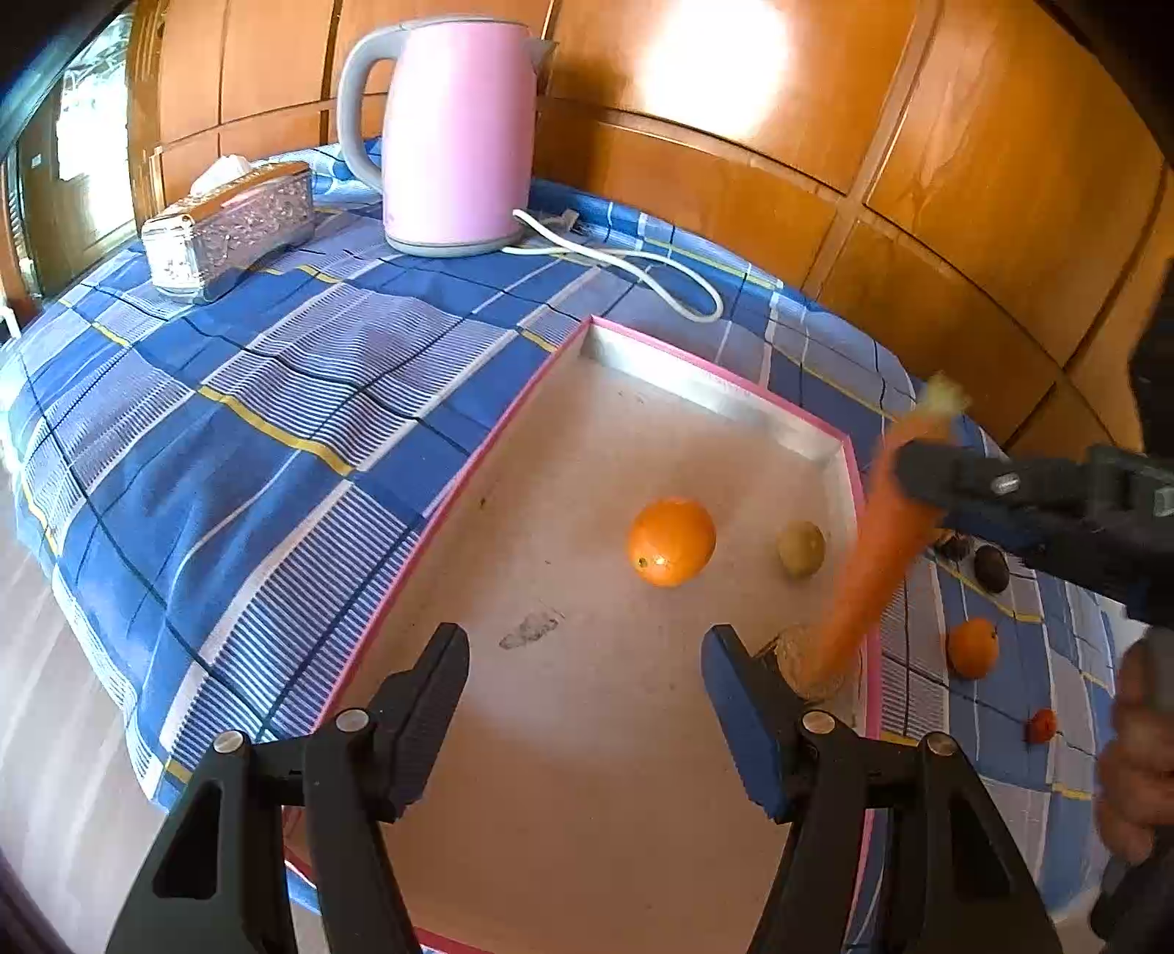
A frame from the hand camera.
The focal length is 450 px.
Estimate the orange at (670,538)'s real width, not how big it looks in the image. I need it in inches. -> 1.4 inches.
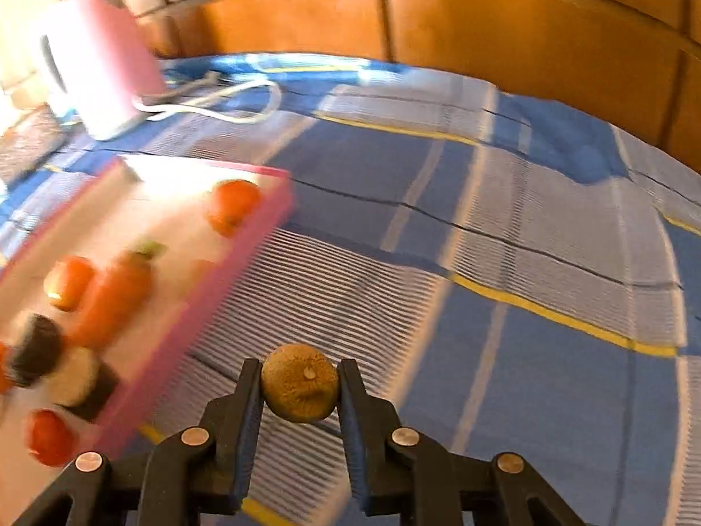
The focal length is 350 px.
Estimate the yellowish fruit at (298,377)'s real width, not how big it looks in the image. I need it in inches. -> 1.0 inches.
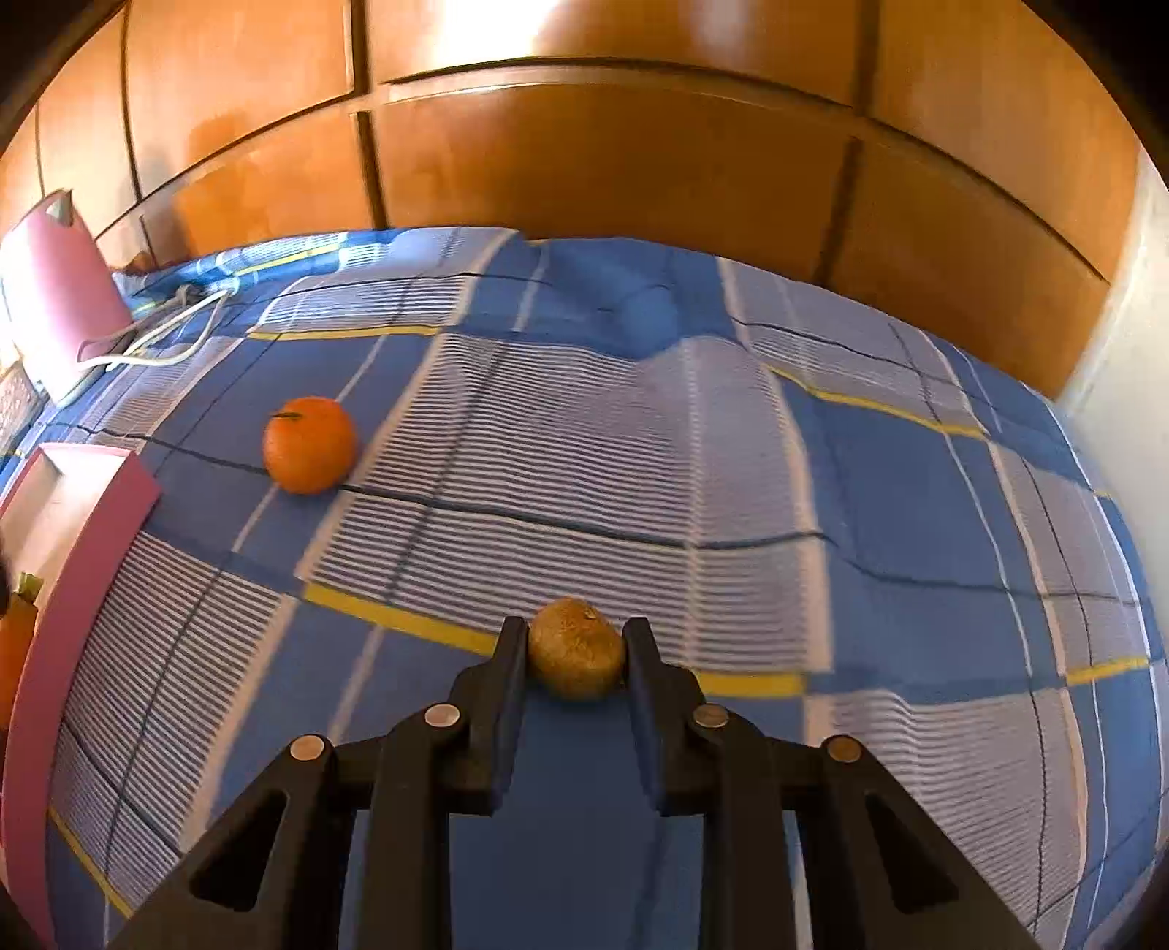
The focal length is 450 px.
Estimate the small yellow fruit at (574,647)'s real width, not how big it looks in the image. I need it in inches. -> 1.0 inches.
